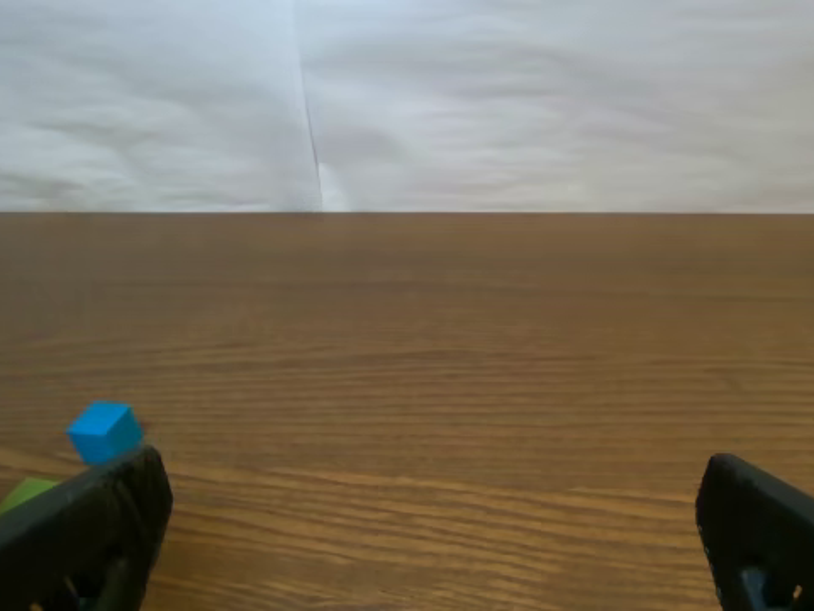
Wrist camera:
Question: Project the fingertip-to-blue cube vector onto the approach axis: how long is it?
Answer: 180 mm.

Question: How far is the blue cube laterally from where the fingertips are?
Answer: Left: 198 mm.

